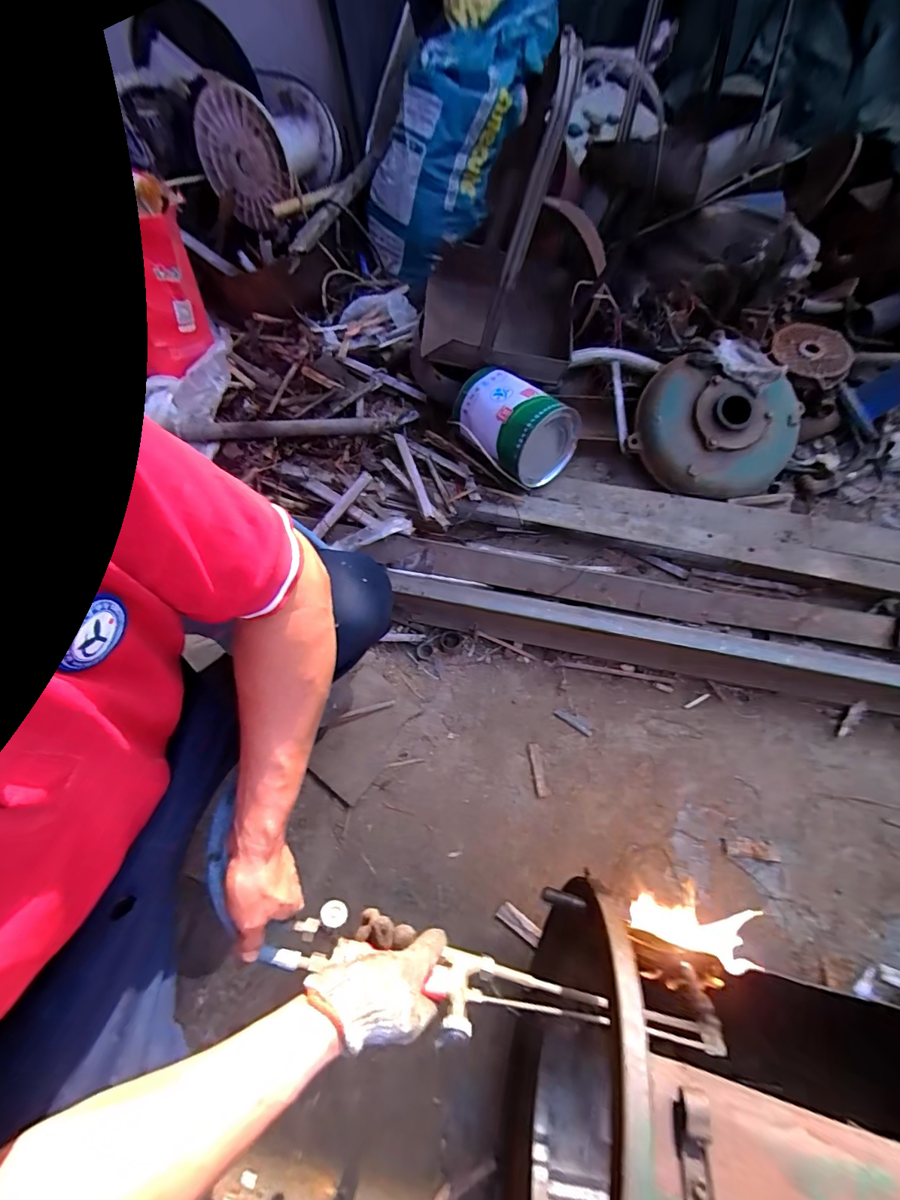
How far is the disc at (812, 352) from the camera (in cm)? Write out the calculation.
Edges: (770, 343), (853, 361)
Actual size ≈ 18.6 cm
Size in pixels = √((853 − 770)² + (361 − 343)²) = 85 px
Focal length ≈ 450 px
Depth = focal length × actual size / size in pixels = 450 × 18.6 / 85 = 98.5 cm
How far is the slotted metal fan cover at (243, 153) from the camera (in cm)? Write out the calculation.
Edges: (213, 73), (268, 234)
Actual size ≈ 38.1 cm
Size in pixels = √((268 − 213)² + (234 − 73)²) = 170 px
Depth = focal length × actual size / size in pixels = 450 × 38.1 / 170 = 100.9 cm
